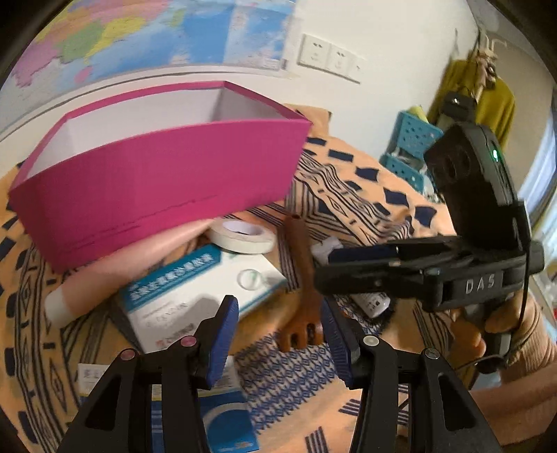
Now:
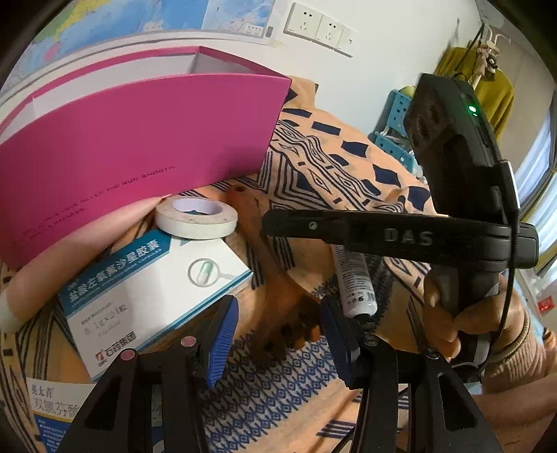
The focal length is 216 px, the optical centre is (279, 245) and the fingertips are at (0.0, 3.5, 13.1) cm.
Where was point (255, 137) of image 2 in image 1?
[281, 172]
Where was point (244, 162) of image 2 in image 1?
[272, 190]
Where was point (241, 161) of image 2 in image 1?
[269, 189]
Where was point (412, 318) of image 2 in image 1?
[418, 321]
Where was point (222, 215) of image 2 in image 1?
[263, 236]
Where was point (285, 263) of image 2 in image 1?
[315, 274]
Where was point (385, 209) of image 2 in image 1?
[393, 228]
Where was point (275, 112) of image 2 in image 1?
[297, 151]
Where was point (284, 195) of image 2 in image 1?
[308, 219]
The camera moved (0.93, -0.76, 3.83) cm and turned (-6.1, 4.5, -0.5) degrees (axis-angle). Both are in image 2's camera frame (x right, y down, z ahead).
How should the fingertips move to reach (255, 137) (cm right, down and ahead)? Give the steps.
In image 1: (281, 172)
Lens distortion: too large to triangulate
Estimated depth ~ 17.5 cm
Right of the camera ~ -2.2 cm
Down from the camera ~ -9.6 cm
Offset = (right, down, depth) - fingertips = (-2.2, -9.6, 17.5) - (0.0, 3.5, 13.1) = (-2.2, -13.1, 4.4) cm
Would closing now pinch that exact spot? no
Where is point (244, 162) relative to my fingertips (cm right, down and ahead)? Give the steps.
In image 1: (272, 190)
Lens distortion: too large to triangulate
Estimated depth ~ 19.5 cm
Right of the camera ~ -3.3 cm
Down from the camera ~ -8.0 cm
Offset = (right, down, depth) - fingertips = (-3.3, -8.0, 19.5) - (0.0, 3.5, 13.1) = (-3.3, -11.5, 6.4) cm
Would closing now pinch that exact spot? no
